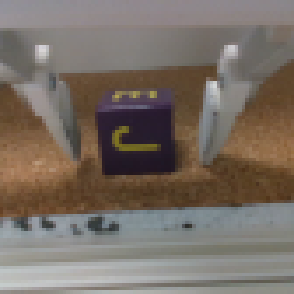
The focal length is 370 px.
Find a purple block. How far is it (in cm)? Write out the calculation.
Location: (134, 127)
Edge pixels: (100, 134), (174, 128)
Size in pixels = sqrt((174 - 100)^2 + (134 - 128)^2) = 74 px
Physical size ≈ 3.2 cm
Depth = focal length * physical size / size in pixels = 370 * 3.2 / 74 = 16.0 cm
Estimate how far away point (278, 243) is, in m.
0.13
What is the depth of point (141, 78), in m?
0.37
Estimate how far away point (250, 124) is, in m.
0.21
